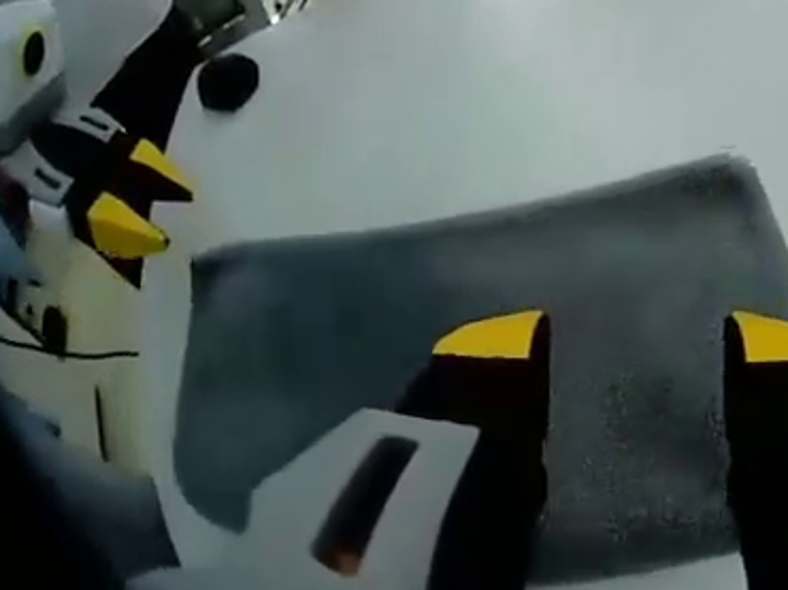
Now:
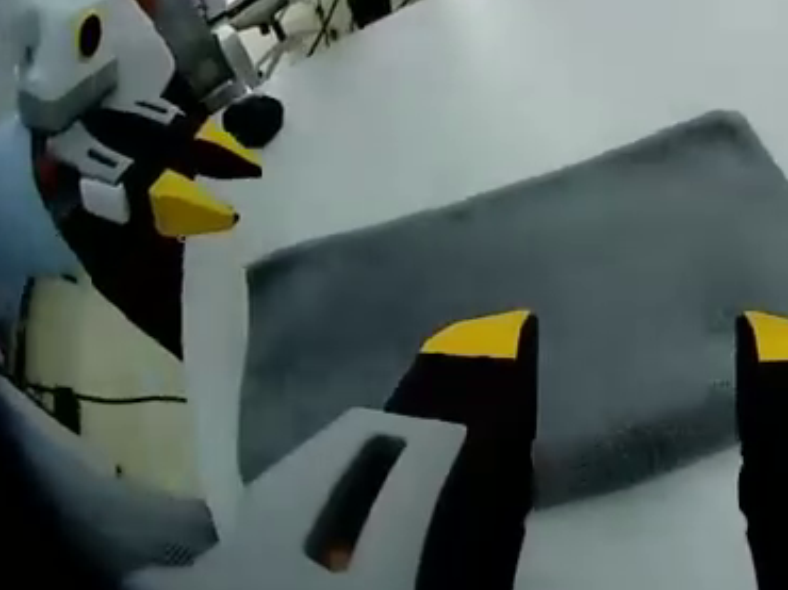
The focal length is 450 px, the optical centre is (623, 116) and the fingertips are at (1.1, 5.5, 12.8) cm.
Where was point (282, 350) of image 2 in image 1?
[225, 358]
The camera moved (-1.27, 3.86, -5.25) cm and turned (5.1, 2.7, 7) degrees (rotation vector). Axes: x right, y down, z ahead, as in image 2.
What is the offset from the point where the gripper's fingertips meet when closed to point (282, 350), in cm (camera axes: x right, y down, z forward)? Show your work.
Same point in image 1: (225, 358)
Lens distortion: too large to triangulate
Depth by eye ≈ 17.5 cm
Right of the camera ≈ -19.6 cm
Down from the camera ≈ 13.5 cm
Offset = (right, down, depth) - fingertips = (-19.6, 13.5, 17.5) - (1.1, 5.5, 12.8) = (-20.7, 8.0, 4.7) cm
Between the fingers? no
